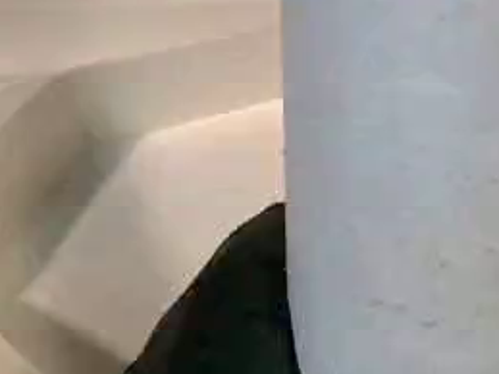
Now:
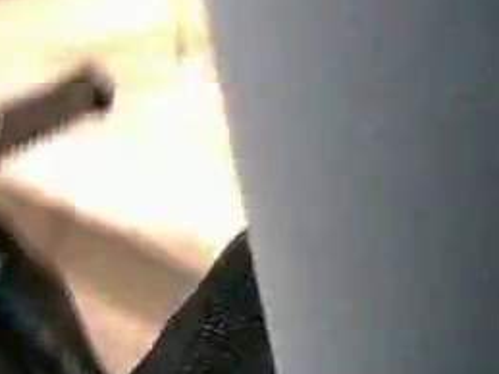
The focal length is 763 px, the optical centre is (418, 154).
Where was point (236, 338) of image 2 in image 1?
on the gripper
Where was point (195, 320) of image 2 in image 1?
on the gripper
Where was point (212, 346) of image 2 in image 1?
on the gripper
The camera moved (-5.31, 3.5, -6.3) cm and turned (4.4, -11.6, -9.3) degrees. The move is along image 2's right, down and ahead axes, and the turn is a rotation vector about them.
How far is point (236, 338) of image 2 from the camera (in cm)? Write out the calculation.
Same point in image 1: it moves with the camera, so can't triangulate
Depth ≈ 7.2 cm
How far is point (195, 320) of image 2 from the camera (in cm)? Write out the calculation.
Same point in image 1: it moves with the camera, so can't triangulate
Depth ≈ 7.4 cm
